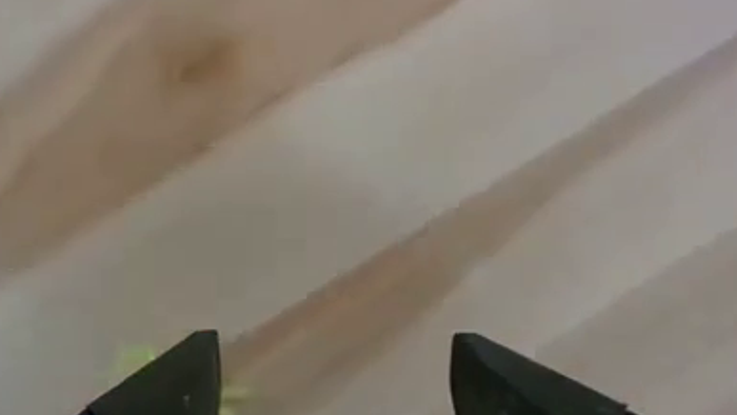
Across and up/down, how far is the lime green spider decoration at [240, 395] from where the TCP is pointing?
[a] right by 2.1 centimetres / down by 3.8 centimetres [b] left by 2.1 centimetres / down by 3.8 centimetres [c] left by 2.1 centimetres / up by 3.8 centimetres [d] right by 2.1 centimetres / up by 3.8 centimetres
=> b
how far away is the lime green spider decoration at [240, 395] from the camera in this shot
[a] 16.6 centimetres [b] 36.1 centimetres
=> a
